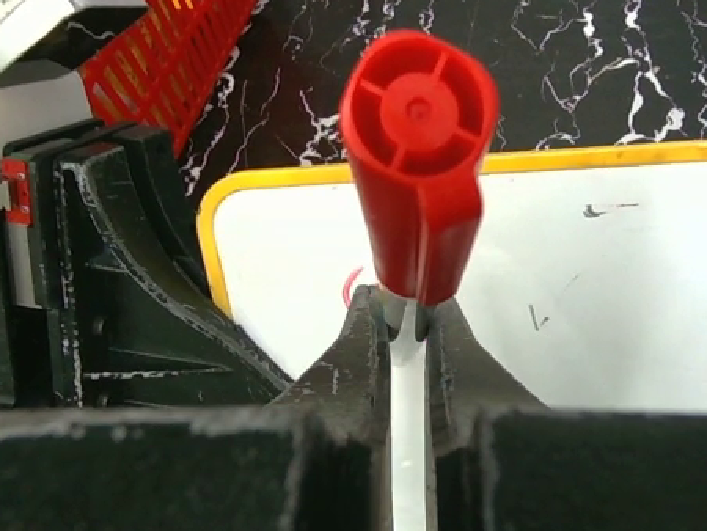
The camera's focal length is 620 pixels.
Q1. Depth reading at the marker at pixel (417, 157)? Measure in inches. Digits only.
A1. 2.4

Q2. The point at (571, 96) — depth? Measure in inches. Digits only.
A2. 16.7

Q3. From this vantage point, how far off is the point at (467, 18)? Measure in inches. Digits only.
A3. 19.5

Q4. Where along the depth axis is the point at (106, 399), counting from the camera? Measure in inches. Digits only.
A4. 8.8

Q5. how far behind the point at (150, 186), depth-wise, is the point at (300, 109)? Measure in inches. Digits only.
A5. 10.5

